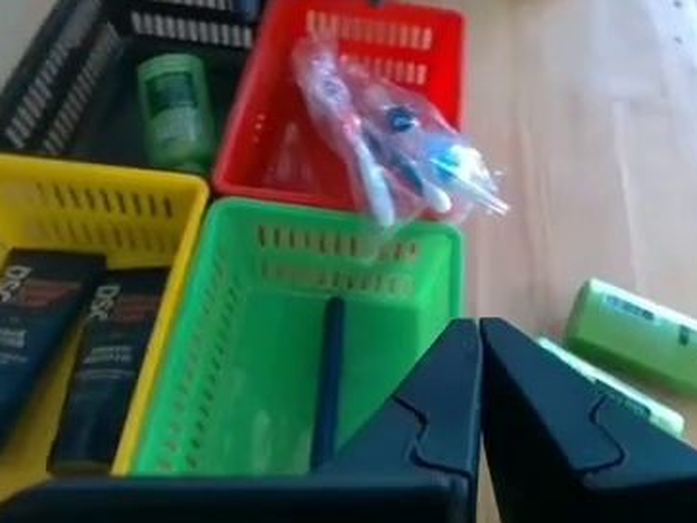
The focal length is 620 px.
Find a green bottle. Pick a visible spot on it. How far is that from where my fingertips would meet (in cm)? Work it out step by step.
Where the fingertips would meet: at (487, 338), depth ≈ 10.9 cm
Green bottle: at (630, 335), depth ≈ 30.5 cm
Forward = object depth - fingertip depth = 30.5 - 10.9 = 19.6 cm
Right of the fingertips ≈ 8.9 cm
Down from the fingertips ≈ 3.2 cm
Straight-line distance = sqrt(forward^2 + right^2 + down^2) = sqrt(19.6^2 + 8.9^2 + 3.2^2) = 21.8 cm
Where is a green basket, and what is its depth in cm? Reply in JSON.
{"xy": [285, 254], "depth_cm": 29.9}
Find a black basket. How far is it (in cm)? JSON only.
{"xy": [143, 8], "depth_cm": 38.2}
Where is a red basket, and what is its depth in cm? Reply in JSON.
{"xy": [404, 37], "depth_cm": 38.1}
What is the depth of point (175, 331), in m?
0.243
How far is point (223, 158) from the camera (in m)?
0.289
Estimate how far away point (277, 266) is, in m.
0.305
